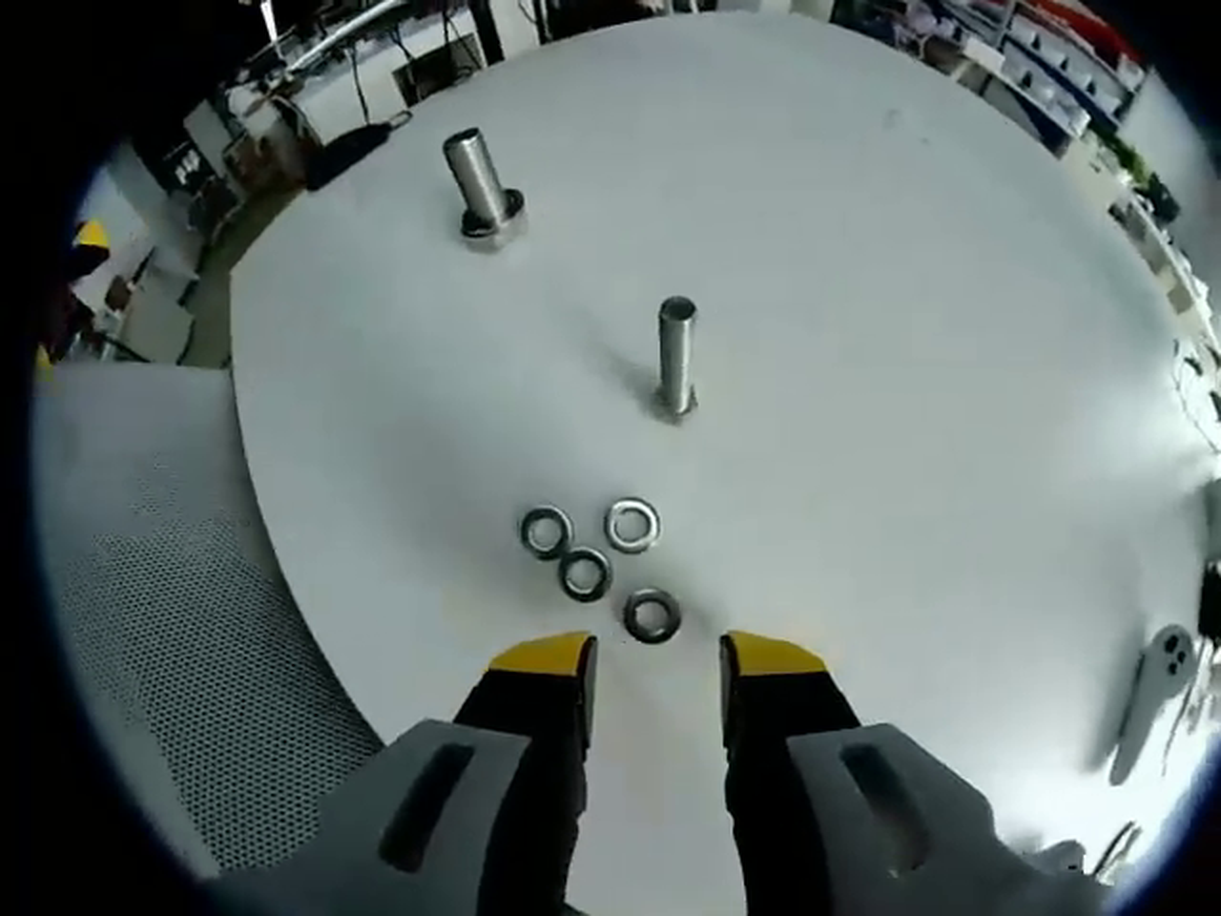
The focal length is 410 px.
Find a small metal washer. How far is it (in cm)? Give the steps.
Location: (624, 506)
Edges: (605, 525), (661, 525)
Apparent span = 661 − 605 = 56 px
Actual span ≈ 1.9 cm
Distance from the camera = focal length × actual span / apparent span = 410 × 1.9 / 56 = 13.9 cm
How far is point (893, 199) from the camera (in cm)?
18.4
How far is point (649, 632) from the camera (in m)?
0.13
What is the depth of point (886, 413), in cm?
14.4
